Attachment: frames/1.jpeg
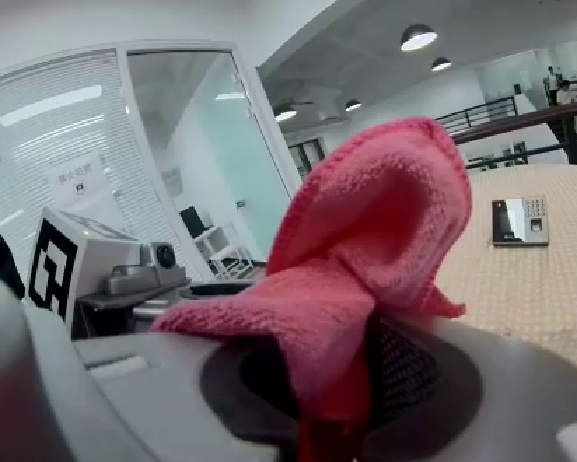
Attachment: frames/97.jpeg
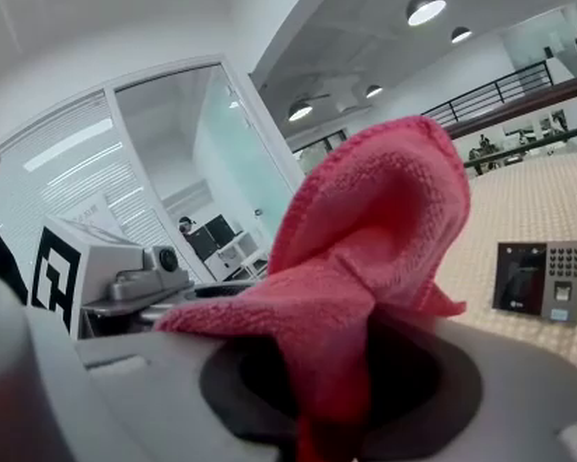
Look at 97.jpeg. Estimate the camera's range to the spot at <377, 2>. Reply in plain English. Around 2.56 m.
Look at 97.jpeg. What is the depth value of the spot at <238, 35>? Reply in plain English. Depth: 1.68 m.
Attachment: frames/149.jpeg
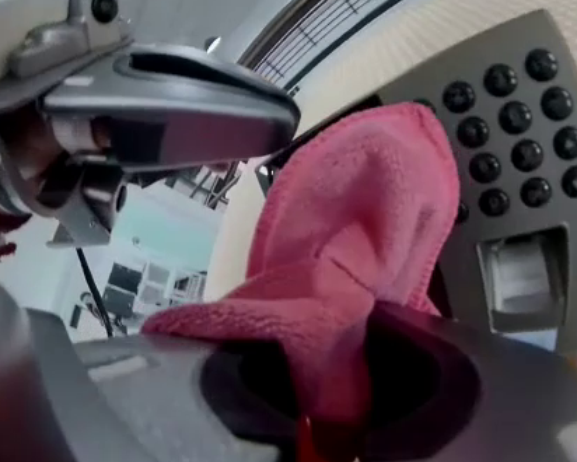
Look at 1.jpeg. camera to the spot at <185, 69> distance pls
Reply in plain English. I'd estimate 1.53 m.
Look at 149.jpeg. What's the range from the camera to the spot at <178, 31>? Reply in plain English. Roughly 3.80 m from the viewpoint.
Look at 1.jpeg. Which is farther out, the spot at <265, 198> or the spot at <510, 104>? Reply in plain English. The spot at <510, 104> is the farther one.
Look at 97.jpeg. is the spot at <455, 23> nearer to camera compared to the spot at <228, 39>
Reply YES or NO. NO
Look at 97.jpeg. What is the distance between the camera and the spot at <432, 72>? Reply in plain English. Approximately 4.50 m.
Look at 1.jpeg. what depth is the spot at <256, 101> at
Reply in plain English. Close to 1.87 m.
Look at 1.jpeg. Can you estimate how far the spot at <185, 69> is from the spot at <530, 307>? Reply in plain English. It's about 2.49 m.
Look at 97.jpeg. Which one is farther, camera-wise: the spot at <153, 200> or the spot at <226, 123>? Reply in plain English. The spot at <226, 123> is the farther one.
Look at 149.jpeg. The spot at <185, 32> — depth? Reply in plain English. It's about 3.95 m away.
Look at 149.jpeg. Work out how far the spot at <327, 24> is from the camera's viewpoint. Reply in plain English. Estimated at 4.44 m.
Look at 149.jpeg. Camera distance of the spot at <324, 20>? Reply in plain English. It's roughly 4.39 m from the lens.
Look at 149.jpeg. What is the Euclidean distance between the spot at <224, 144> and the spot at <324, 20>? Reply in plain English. The distance is about 7.53 m.
